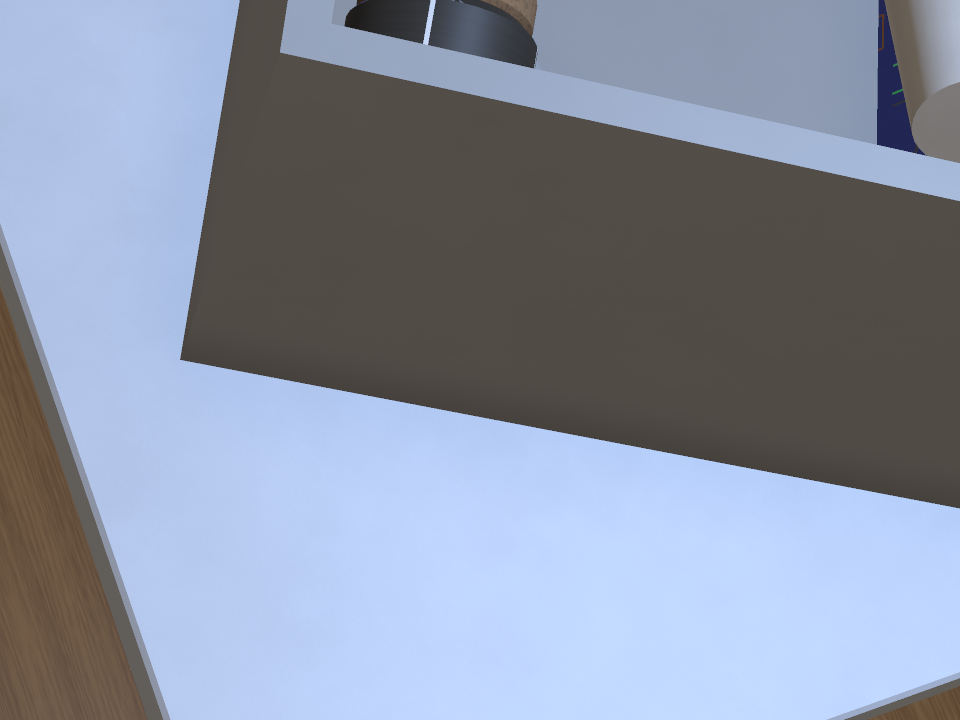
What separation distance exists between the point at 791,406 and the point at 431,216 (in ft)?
0.591

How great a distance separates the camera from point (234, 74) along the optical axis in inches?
33.53

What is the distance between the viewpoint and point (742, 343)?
2.591ft

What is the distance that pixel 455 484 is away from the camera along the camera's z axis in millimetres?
851

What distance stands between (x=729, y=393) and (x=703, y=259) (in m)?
0.102

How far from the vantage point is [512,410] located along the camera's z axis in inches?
33.75

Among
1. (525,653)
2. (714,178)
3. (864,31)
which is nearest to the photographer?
(714,178)

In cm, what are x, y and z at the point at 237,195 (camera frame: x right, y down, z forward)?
(-7.9, -5.4, 72.7)

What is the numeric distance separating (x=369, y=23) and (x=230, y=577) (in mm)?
207

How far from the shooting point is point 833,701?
2.800 feet

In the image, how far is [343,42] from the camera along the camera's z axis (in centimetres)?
65.7

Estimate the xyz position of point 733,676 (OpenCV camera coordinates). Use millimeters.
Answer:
(96, 120, 847)

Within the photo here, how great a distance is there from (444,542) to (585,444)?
0.073m

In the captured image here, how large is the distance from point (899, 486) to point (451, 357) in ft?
0.648

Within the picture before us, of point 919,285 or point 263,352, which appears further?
point 263,352

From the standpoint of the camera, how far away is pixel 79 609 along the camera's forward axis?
5.750 feet

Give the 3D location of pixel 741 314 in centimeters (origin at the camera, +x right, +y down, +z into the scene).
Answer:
(9.0, -1.6, 77.0)

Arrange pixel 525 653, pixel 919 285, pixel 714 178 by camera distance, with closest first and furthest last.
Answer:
pixel 714 178, pixel 919 285, pixel 525 653

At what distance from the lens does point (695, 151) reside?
678mm

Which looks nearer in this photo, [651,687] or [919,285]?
[919,285]

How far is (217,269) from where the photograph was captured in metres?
0.775

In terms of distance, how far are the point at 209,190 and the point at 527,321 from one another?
154mm

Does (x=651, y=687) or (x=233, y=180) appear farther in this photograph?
(x=651, y=687)
